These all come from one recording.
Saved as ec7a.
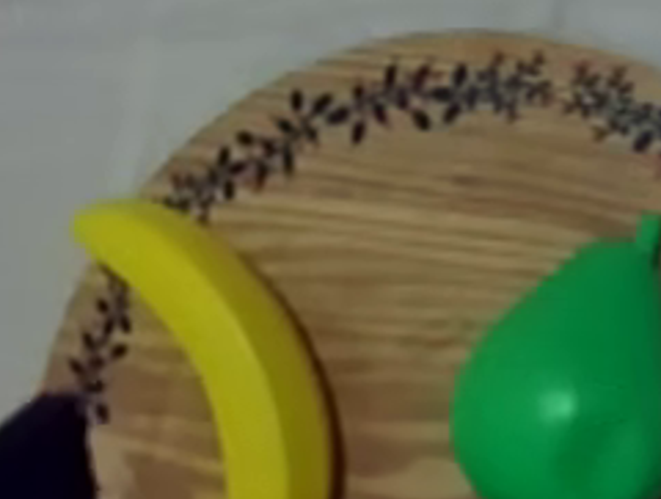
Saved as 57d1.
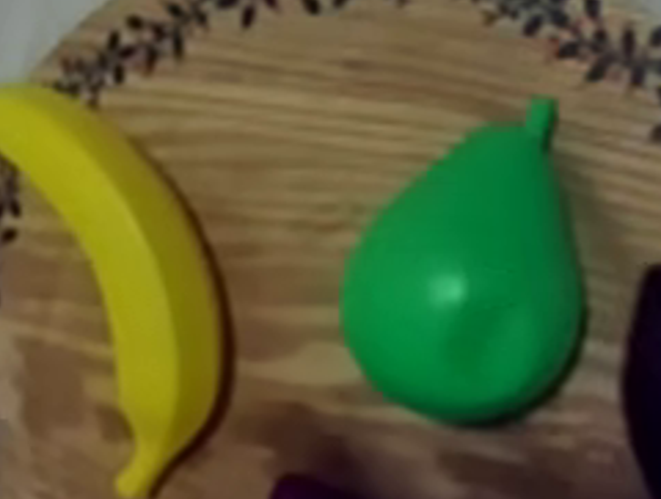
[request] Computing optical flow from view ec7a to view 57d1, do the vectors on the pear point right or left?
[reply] left
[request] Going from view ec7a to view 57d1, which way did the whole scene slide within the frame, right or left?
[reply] left
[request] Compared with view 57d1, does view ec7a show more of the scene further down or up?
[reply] up
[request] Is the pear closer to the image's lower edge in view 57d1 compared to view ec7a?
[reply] no
